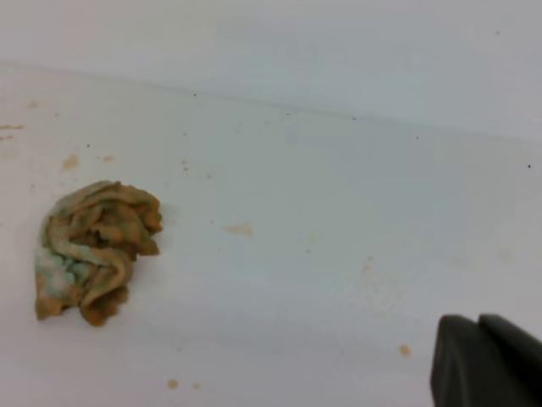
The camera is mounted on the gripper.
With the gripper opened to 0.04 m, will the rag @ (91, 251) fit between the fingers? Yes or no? no
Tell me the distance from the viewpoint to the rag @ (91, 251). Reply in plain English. Looks like 0.325 m.
